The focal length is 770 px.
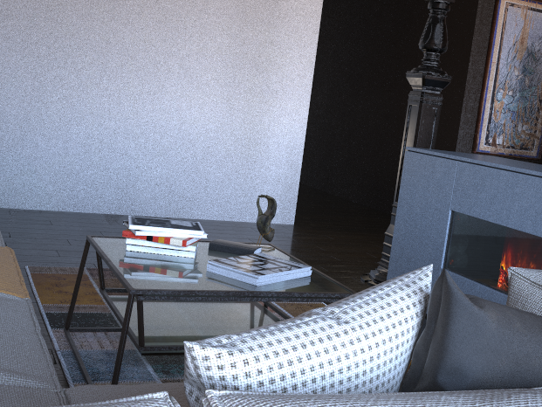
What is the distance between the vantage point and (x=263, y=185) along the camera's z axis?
6283 mm

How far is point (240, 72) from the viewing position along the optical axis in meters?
6.05

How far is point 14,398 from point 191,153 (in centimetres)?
461

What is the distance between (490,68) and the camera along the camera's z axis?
22.6 ft

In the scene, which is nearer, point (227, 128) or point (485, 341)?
point (485, 341)

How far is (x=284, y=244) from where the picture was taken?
5.49 m

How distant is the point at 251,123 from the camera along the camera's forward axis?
6156mm

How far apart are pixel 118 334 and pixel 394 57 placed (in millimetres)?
5670

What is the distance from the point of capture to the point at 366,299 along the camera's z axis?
1.16 m

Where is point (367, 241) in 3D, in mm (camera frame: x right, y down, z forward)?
(763, 298, 6078)

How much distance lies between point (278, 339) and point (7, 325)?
1.08 metres

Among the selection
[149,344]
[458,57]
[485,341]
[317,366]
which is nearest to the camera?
[317,366]

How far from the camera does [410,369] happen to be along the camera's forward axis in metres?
1.19

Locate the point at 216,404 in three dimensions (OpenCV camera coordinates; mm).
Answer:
(-61, 228, 883)

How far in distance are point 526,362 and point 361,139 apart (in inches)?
294

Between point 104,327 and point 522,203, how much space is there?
185cm

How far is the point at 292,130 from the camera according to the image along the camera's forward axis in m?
6.30

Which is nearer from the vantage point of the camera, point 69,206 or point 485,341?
point 485,341

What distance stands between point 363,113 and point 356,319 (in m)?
7.56

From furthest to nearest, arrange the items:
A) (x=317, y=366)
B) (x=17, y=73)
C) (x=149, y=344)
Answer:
(x=17, y=73) → (x=149, y=344) → (x=317, y=366)

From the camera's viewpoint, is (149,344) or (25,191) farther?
(25,191)

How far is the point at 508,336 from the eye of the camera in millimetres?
1135

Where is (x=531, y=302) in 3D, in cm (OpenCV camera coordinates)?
(64, 24, 189)
